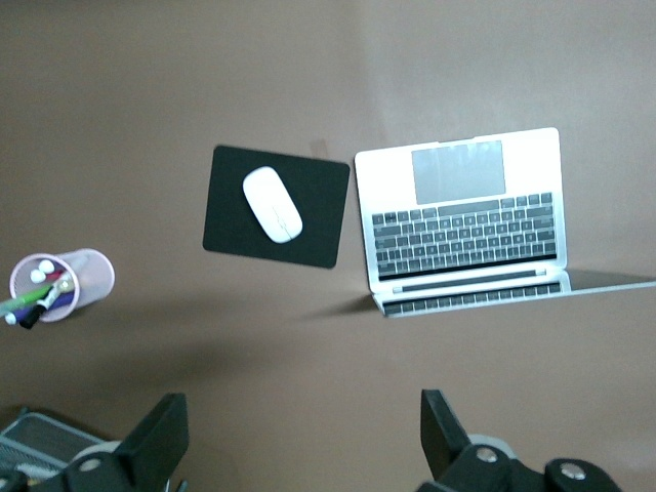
[request] Suppose the lens faces north horizontally: is the keyboard near 499,231 more to the west or east of the image centre?
[reply] East.
[request] Which vertical edge of the picture, right or left, is nearest to the laptop near 463,215?
[reply] Right.
[request] If I push the laptop near 463,215 from its left side, will it move away from the centre or toward the centre of the photo?
[reply] Away from the centre.
